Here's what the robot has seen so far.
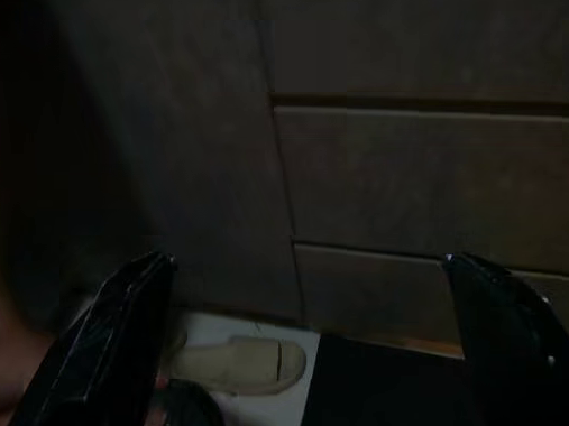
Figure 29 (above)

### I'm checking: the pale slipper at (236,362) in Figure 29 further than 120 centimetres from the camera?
No.

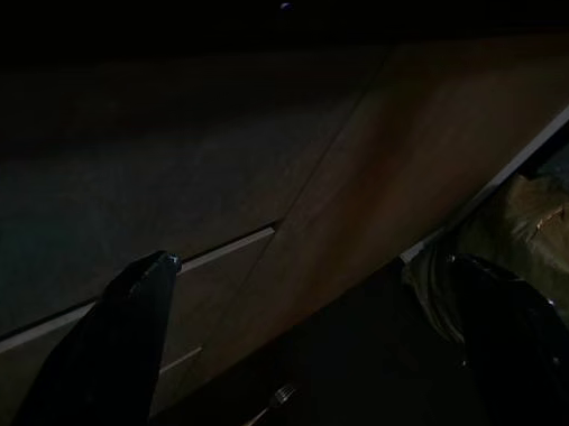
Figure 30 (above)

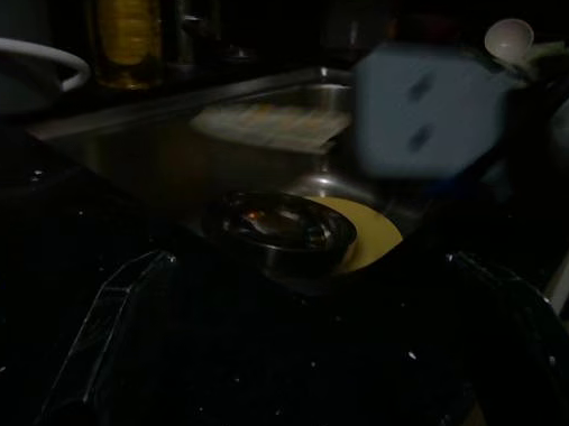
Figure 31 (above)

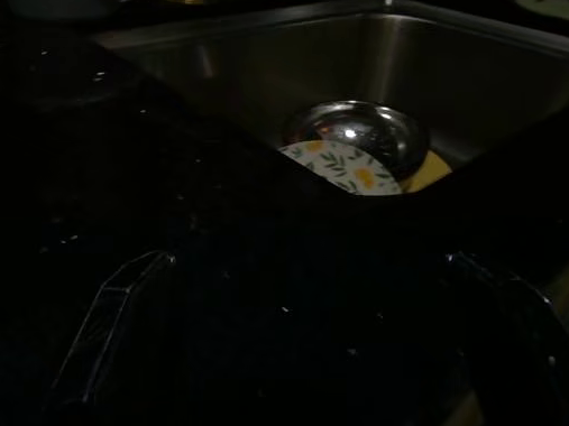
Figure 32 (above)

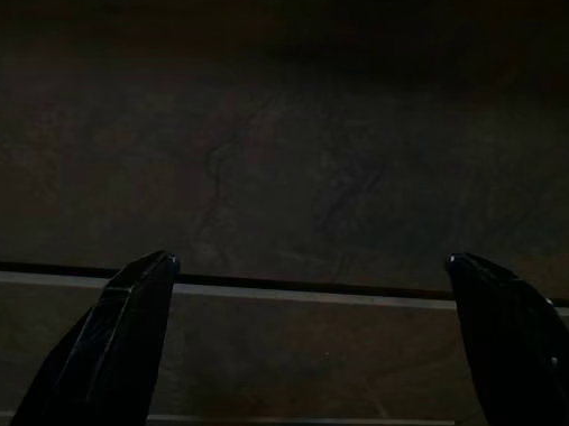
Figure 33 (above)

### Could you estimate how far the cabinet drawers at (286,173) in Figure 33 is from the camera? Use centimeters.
19.8 centimetres.

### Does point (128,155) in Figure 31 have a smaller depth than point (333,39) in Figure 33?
No.

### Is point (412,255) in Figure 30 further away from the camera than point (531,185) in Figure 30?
Yes.

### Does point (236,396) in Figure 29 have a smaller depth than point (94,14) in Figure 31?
No.

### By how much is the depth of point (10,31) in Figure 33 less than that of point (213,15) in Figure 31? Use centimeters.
47.3 centimetres.

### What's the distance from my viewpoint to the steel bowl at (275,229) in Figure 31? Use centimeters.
51.2 centimetres.

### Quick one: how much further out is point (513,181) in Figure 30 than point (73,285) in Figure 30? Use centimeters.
84.0 centimetres.

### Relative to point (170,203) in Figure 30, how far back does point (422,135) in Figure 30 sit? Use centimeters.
22.2 centimetres.

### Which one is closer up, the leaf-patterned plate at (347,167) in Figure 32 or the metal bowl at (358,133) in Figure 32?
The leaf-patterned plate.

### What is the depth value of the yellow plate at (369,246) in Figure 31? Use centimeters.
55.8 centimetres.

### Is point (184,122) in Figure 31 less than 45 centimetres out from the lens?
No.

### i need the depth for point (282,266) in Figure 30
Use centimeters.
49.9 centimetres.

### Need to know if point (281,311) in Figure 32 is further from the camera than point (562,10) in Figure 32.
No.

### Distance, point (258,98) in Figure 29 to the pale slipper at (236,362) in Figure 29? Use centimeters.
51.0 centimetres.

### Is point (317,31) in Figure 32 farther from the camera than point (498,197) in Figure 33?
Yes.

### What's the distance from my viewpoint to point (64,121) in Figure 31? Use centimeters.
48.8 centimetres.

